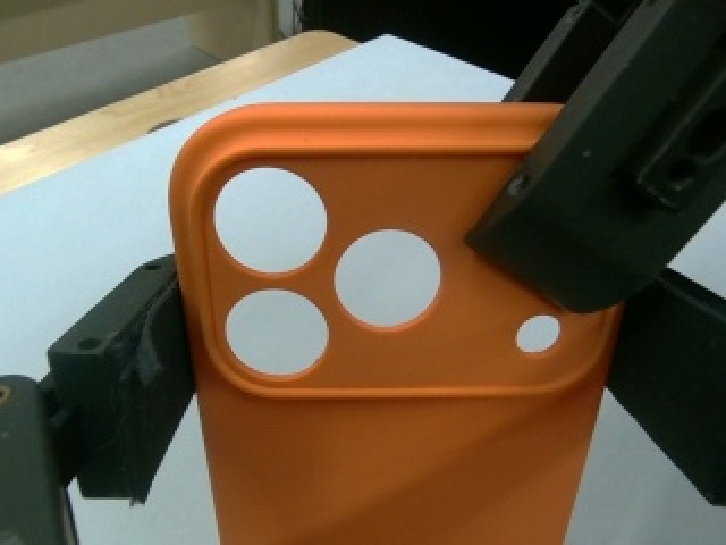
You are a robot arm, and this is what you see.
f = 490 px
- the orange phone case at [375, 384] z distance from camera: 80 mm
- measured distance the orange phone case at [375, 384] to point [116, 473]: 39 mm
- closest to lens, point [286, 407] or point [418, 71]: point [286, 407]
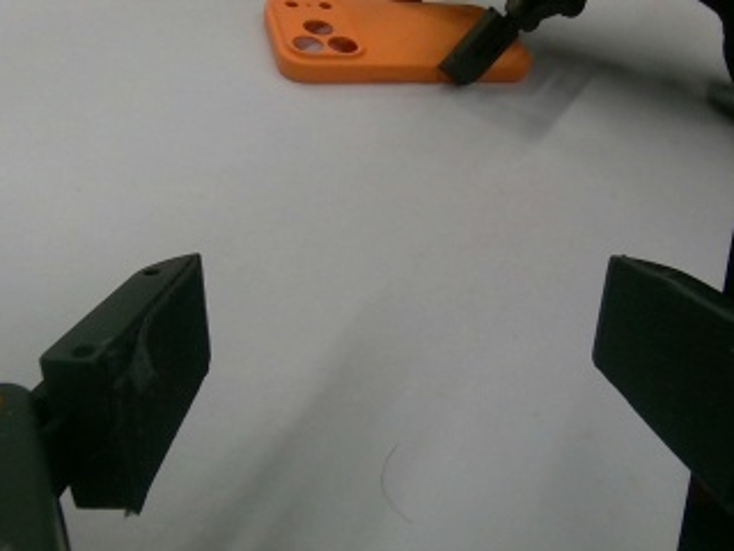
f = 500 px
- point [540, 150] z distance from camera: 264 mm
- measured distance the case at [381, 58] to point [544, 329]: 169 mm
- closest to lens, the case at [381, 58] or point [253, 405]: point [253, 405]
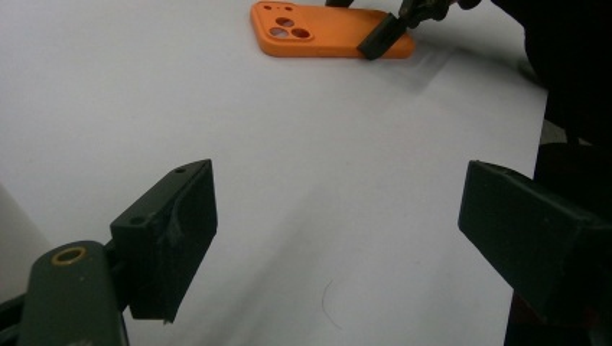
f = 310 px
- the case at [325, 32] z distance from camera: 284 mm
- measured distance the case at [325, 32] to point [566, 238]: 263 mm
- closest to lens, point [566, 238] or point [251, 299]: point [566, 238]
